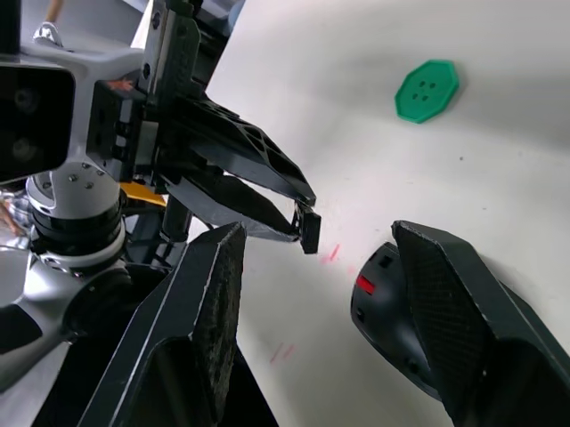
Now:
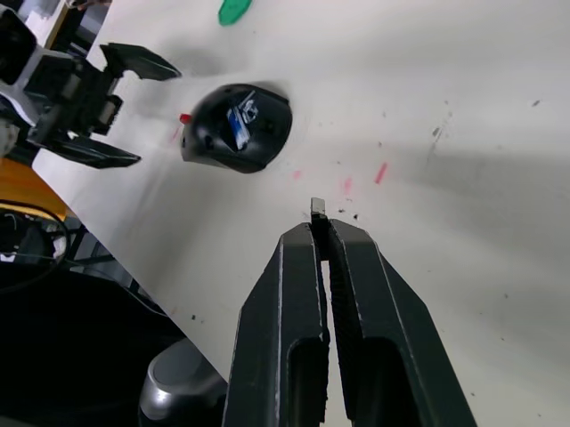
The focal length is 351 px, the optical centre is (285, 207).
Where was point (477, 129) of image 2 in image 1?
out of view
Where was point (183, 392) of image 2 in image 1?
out of view
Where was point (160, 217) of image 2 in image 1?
[311, 362]
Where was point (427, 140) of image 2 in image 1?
out of view
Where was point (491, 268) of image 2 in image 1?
out of view
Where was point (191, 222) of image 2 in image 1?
[359, 405]
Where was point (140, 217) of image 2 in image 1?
[283, 341]
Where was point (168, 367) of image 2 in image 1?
out of view
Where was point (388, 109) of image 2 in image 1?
out of view
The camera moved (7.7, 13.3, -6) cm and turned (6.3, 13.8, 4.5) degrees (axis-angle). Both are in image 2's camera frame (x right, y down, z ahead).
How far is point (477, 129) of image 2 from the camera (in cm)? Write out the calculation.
In image 1: out of view, so can't triangulate
Depth ≈ 14.9 cm
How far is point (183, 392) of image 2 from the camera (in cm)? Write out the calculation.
In image 1: out of view, so can't triangulate
Depth ≈ 36.6 cm
